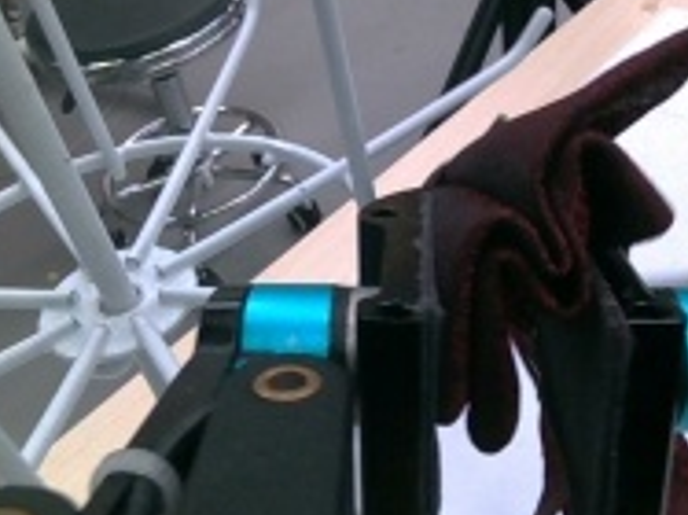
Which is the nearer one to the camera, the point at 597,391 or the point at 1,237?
the point at 597,391

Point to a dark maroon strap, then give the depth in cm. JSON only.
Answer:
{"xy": [538, 274], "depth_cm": 9.2}

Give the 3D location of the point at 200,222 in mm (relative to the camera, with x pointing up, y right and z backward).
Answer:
(62, -248, -1422)

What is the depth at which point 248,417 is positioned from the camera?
0.068 meters

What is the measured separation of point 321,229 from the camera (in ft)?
1.578

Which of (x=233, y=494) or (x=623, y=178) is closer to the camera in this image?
(x=233, y=494)

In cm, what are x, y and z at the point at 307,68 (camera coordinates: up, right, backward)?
(43.4, -8.1, -182.3)

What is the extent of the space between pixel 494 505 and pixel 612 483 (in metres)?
0.254

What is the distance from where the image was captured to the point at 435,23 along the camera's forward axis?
6.156 feet

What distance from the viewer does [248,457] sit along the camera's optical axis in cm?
6.3

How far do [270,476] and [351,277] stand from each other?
0.375 meters

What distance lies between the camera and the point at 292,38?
6.346 feet

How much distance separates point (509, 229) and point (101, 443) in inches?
13.41

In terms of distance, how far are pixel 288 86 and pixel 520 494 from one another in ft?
5.084

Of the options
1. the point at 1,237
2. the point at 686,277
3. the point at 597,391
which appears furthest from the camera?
the point at 1,237

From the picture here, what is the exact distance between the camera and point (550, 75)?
546 millimetres

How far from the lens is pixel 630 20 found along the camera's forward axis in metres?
0.584

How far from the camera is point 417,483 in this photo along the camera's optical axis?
0.084 meters
